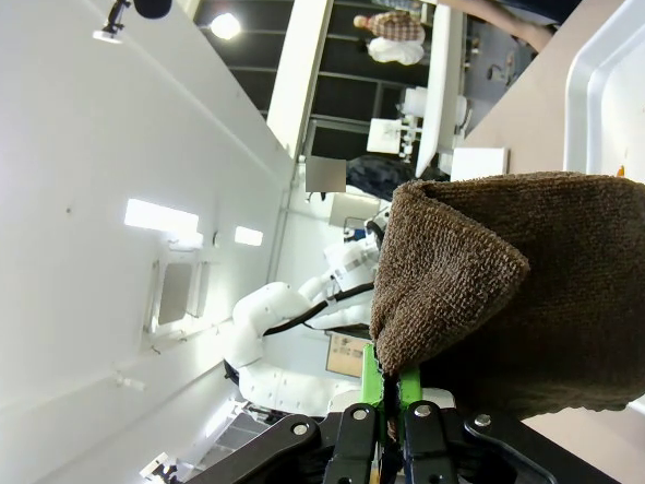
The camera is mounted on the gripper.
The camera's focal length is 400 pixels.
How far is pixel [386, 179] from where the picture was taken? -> around 271.8cm
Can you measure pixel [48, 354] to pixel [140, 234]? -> around 108.3cm
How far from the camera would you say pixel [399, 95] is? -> around 646.2cm
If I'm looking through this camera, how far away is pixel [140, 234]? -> around 256.5cm
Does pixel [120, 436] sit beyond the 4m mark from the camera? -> no
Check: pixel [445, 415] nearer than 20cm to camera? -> yes
